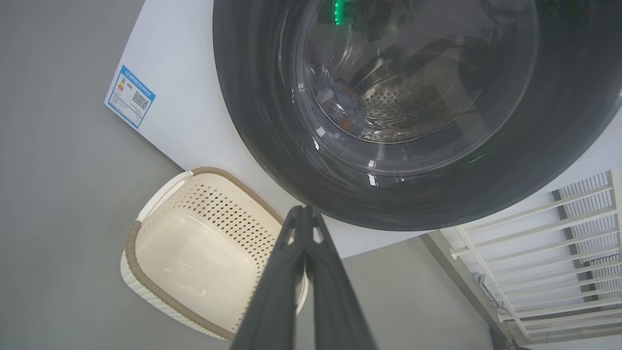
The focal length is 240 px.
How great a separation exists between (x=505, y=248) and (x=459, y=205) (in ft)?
3.856

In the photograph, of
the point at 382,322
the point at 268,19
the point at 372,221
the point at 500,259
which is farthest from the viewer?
the point at 500,259

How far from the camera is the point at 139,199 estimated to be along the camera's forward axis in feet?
1.340

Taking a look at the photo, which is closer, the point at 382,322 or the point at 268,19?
the point at 268,19

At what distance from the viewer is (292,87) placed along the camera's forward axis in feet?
1.181

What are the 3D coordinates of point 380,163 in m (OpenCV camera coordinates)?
(0.121, -0.007, 0.402)

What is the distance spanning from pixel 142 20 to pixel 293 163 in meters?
0.304

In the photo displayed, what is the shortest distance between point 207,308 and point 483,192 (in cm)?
48.3

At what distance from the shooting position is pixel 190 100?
398 mm

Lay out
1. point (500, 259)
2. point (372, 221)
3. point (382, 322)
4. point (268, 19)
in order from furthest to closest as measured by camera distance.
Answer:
point (500, 259) > point (382, 322) > point (372, 221) > point (268, 19)

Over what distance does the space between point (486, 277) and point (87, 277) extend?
166.4cm

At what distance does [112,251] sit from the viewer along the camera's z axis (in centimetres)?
34.4

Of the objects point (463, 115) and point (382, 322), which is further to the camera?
point (382, 322)

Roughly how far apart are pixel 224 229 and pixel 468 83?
50.0 centimetres

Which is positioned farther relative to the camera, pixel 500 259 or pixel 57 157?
pixel 500 259

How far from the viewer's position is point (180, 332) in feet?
1.191

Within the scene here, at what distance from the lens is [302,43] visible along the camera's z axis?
1.074ft

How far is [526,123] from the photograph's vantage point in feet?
0.940

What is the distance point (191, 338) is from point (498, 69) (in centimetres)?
58.1

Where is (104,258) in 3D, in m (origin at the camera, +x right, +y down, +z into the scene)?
(-0.295, 0.131, 0.333)

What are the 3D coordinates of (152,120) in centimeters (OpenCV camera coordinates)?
(-28.9, -8.8, 43.7)

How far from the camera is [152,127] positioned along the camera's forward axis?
44.6cm

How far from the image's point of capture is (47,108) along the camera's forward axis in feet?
1.162
